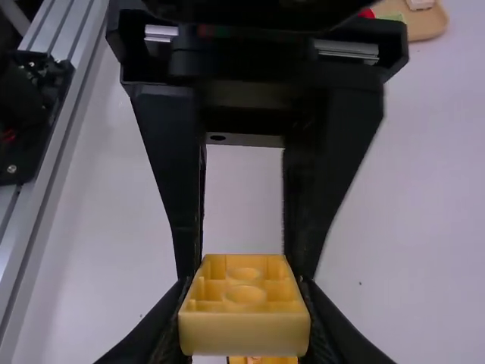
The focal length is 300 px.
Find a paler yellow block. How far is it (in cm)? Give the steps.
Location: (243, 309)
Edges: (181, 306), (305, 306)
Apparent span = 305 − 181 = 124 px
Actual span ≈ 3.2 cm
Depth = focal length × actual span / apparent span = 300 × 3.2 / 124 = 7.7 cm
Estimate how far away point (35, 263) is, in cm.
31.5
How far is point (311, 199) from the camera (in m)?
0.101
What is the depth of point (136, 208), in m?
0.338
